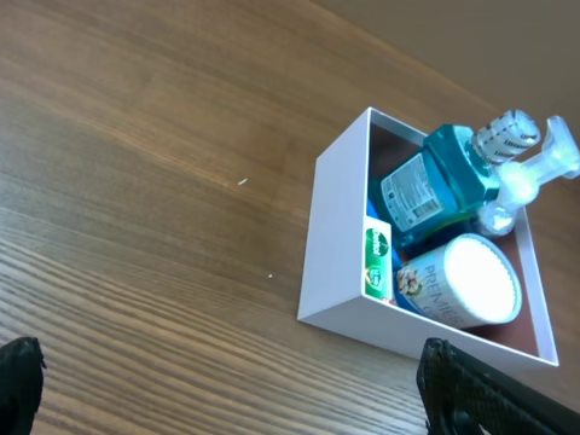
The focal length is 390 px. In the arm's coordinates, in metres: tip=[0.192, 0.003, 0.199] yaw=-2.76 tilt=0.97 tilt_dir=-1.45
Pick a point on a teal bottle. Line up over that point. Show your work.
Teal bottle: at (434, 191)
Spot straight below the gripper: (123, 394)
Gap right in the picture ~ 0.234 m
Gap up in the picture ~ 0.164 m
Picture right, in the arm's axes = (cos(yaw), sin(yaw)) = (cos(-2.76), sin(-2.76)) = (-0.928, -0.372)
Picture up, in the arm's axes = (-sin(yaw), cos(yaw)) = (0.372, -0.928)
Move = gap right * picture right + gap up * picture up = 0.234 * (-0.928, -0.372) + 0.164 * (0.372, -0.928) = (-0.156, -0.239) m
Target = tip + move = (0.192, 0.003) + (-0.156, -0.239) = (0.036, -0.236) m
Length of the move = sqrt((-0.156)**2 + (-0.239)**2) = 0.285 m
Lined up before the move (within 0.02 m)? 0.285 >= 0.02, so no
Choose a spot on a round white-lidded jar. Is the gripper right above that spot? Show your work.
Round white-lidded jar: at (458, 283)
Spot straight below the gripper: (123, 394)
Gap right in the picture ~ 0.256 m
Gap up in the picture ~ 0.088 m
Picture right, in the arm's axes = (cos(yaw), sin(yaw)) = (cos(-2.76), sin(-2.76)) = (-0.928, -0.372)
Picture up, in the arm's axes = (-sin(yaw), cos(yaw)) = (0.372, -0.928)
Move = gap right * picture right + gap up * picture up = 0.256 * (-0.928, -0.372) + 0.088 * (0.372, -0.928) = (-0.205, -0.177) m
Target = tip + move = (0.192, 0.003) + (-0.205, -0.177) = (-0.013, -0.174) m
Length of the move = sqrt((-0.205)**2 + (-0.177)**2) = 0.271 m
Lined up (within 0.02 m)? 0.271 >= 0.02, so no
